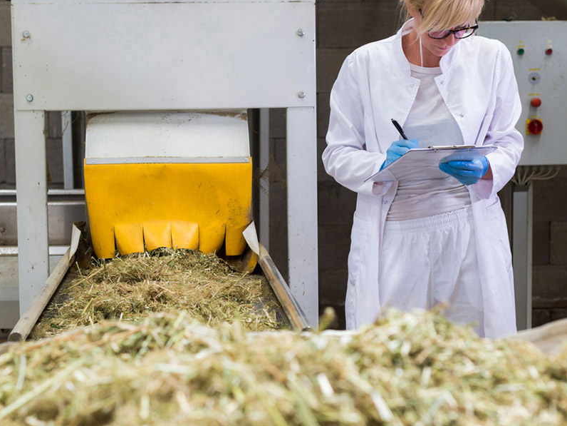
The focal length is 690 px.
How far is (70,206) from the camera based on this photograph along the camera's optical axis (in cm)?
251

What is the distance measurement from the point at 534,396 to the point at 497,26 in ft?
7.65

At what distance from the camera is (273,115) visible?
4.04 meters

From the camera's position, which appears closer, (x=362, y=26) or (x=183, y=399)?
(x=183, y=399)

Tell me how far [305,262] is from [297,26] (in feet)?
2.28

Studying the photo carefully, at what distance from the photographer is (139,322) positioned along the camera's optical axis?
993 millimetres

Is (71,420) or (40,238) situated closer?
(71,420)

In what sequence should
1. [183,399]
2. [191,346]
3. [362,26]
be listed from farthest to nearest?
1. [362,26]
2. [191,346]
3. [183,399]

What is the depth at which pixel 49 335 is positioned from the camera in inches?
53.4

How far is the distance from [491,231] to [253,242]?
0.65 m

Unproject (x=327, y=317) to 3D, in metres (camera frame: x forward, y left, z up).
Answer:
(0.79, -0.05, -0.12)

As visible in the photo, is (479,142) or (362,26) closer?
(479,142)

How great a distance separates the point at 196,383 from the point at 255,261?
1.34 metres

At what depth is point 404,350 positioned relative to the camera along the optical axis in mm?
717

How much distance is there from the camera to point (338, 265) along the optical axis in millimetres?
4103

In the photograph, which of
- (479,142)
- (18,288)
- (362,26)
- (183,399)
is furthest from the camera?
(362,26)

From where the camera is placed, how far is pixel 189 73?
6.47 feet

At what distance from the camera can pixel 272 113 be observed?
4.07 m

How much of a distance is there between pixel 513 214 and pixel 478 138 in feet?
3.53

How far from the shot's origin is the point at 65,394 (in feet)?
2.17

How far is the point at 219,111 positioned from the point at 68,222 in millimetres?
822

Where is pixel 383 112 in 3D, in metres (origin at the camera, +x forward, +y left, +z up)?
(1.79, -0.26, 0.26)

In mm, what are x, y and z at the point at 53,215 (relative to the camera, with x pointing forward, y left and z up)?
(2522, 854, -8)
